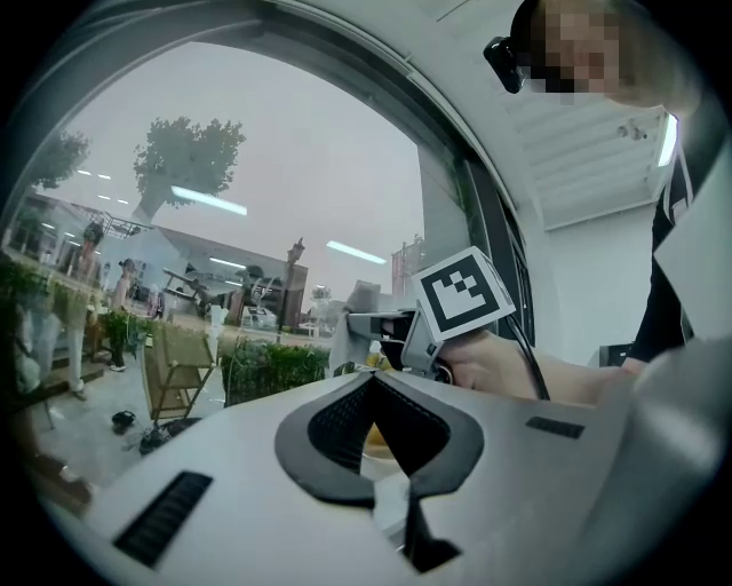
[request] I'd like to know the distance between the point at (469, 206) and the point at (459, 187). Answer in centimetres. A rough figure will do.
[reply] 22
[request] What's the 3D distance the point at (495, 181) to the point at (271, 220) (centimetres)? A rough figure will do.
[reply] 119
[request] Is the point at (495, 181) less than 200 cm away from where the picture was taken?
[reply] Yes.
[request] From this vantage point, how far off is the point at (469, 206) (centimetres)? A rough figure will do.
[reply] 96
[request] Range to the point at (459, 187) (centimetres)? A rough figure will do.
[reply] 105
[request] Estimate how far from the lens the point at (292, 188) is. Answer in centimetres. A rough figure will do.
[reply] 53
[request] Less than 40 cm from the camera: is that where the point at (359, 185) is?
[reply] No.
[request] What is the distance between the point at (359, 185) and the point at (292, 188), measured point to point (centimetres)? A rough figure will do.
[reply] 29
